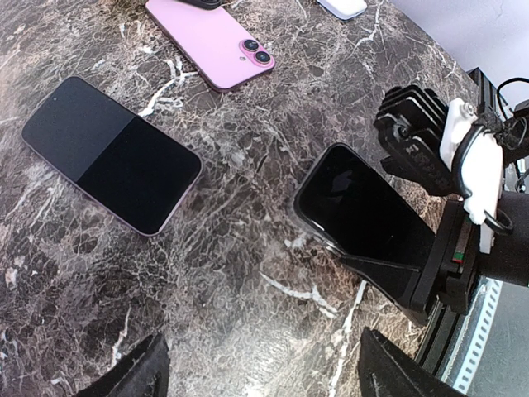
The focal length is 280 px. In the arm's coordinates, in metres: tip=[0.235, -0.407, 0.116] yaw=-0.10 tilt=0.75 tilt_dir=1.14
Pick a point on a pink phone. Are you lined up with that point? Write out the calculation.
Pink phone: pixel (225, 53)
Spot straight below the gripper: (221, 317)
Error right in the picture ≈ -0.005 m
Error up in the picture ≈ 0.221 m
Picture right, in the arm's axes = (cos(yaw), sin(yaw)) = (cos(-0.10), sin(-0.10)) = (0.995, -0.100)
Picture up, in the arm's axes = (-sin(yaw), cos(yaw)) = (0.100, 0.995)
Move = error right × picture right + error up × picture up = -0.005 × (0.995, -0.100) + 0.221 × (0.100, 0.995) = (0.017, 0.220) m
Target = tip + move = (0.235, -0.407) + (0.017, 0.220) = (0.252, -0.187) m
Distance to move = √(0.017² + 0.220²) = 0.221 m
Lined up (within 0.02 m)? 0.221 ≥ 0.02, so no
